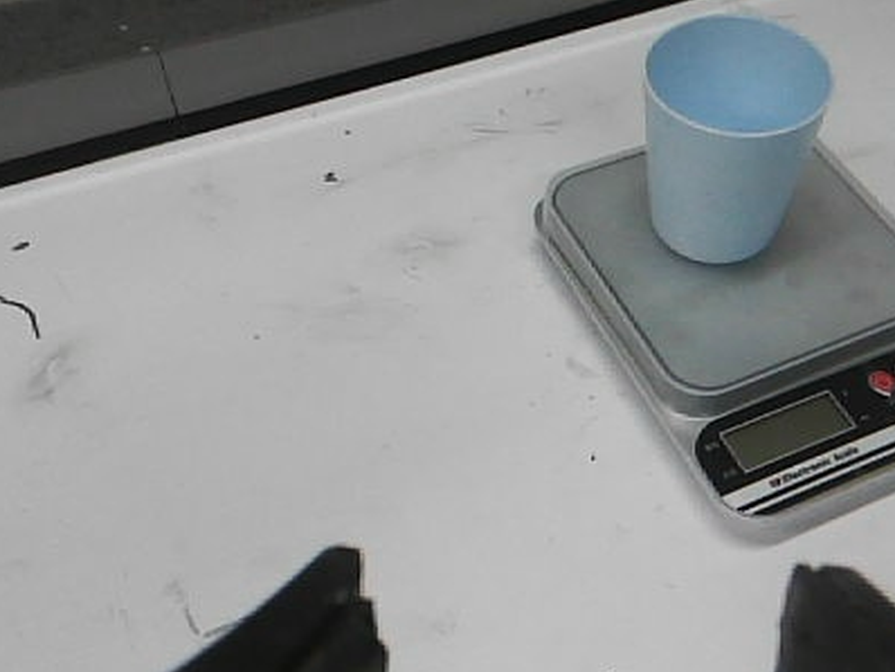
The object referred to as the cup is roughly 10 cm long.
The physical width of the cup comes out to 7 cm.
